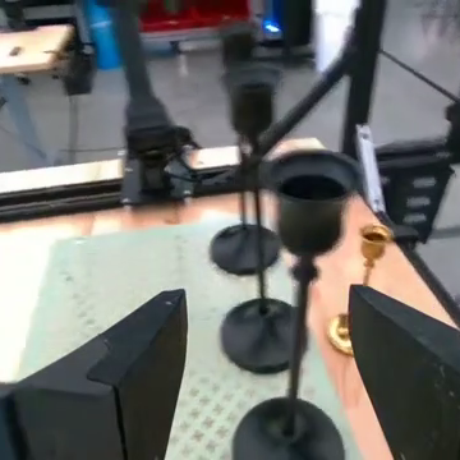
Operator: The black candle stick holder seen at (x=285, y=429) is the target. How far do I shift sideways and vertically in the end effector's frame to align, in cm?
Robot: 2.0 cm right, then 13.8 cm down
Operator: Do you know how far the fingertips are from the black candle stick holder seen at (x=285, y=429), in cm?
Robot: 16.8 cm
